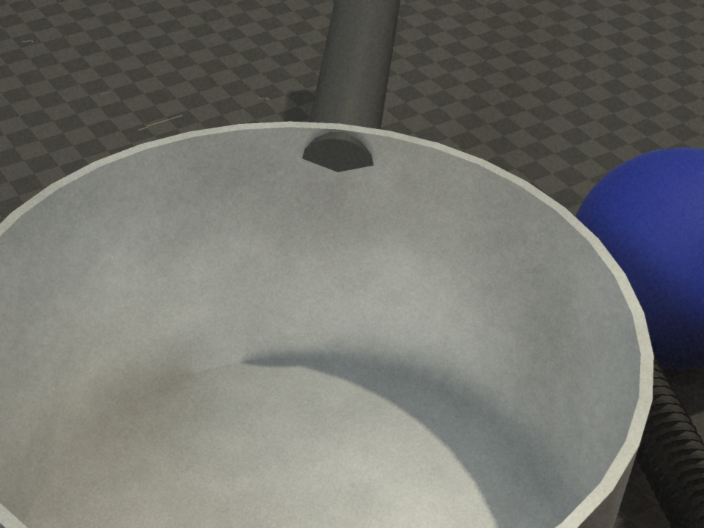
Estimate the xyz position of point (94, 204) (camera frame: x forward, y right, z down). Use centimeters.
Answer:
(34.4, -7.2, -1.7)

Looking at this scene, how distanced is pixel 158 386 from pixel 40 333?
2.51 inches

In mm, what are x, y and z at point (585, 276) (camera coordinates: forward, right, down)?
(326, 62, 3)

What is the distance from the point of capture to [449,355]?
39.3cm

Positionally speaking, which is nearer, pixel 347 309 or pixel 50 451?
pixel 50 451

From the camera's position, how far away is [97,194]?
0.343 meters

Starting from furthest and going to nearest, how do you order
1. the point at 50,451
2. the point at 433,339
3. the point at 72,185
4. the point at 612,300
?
the point at 433,339 → the point at 50,451 → the point at 72,185 → the point at 612,300

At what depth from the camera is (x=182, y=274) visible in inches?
14.95

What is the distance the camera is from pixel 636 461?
38.9 centimetres

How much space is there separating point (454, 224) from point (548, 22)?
274 mm

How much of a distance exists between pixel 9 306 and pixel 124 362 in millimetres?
64

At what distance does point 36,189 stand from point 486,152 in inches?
7.30

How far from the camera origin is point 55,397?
0.363 meters

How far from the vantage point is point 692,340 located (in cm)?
38.3

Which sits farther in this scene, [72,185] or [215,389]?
[215,389]

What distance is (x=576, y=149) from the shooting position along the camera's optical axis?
0.522 m

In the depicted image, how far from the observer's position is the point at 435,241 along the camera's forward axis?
0.370 meters

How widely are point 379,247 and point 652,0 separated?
31.4 cm

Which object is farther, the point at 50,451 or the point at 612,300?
the point at 50,451

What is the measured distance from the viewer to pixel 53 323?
0.350 m

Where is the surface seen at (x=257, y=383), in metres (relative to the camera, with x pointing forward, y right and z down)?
(0.404, -0.031, 0.039)

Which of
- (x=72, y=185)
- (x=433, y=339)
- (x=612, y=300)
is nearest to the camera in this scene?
(x=612, y=300)

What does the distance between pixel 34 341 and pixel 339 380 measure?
0.107m
